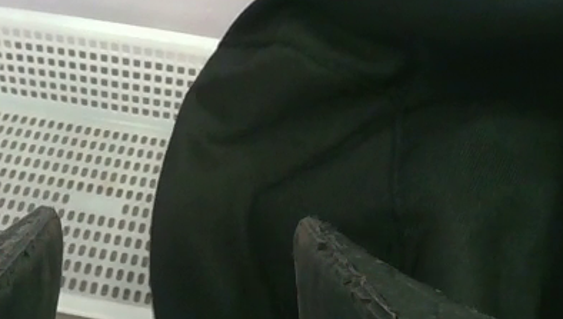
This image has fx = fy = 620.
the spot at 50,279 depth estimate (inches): 5.1
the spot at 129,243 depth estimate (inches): 21.3
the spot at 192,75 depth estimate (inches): 22.5
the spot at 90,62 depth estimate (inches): 22.3
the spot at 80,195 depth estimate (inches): 22.0
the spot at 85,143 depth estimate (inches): 23.2
